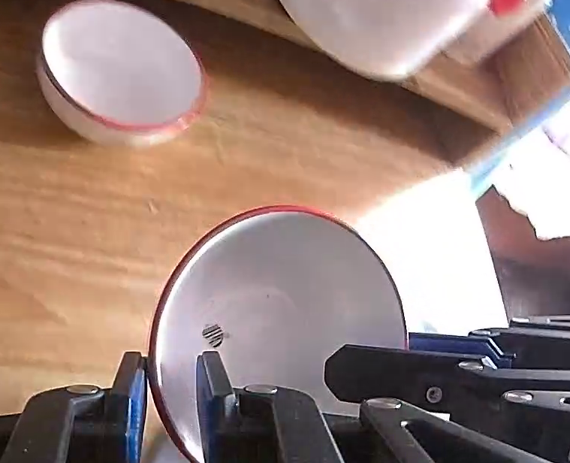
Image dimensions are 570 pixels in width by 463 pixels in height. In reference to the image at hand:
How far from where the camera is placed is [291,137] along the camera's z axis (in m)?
0.408

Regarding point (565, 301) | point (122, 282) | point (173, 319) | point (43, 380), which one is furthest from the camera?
point (565, 301)

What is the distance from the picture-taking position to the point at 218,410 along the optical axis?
4.50 inches

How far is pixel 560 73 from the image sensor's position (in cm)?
40.9

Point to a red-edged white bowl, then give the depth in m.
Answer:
[278, 306], 0.190 m

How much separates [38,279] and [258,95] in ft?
0.732

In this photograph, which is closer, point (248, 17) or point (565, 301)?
point (248, 17)

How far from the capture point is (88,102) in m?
0.298

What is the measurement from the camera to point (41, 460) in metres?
0.073

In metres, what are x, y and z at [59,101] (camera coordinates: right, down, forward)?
(-0.114, -0.067, 0.266)

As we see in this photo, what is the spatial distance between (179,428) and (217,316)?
41 mm

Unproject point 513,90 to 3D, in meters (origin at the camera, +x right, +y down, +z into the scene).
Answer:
(0.199, -0.117, 0.441)

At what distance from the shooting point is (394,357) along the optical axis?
7.06 inches

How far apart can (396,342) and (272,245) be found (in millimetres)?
57

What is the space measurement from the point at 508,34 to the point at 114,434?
40.9 centimetres

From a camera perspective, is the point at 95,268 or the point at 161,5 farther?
the point at 161,5

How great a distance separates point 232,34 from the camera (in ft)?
1.394

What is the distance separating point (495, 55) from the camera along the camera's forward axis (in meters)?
0.450
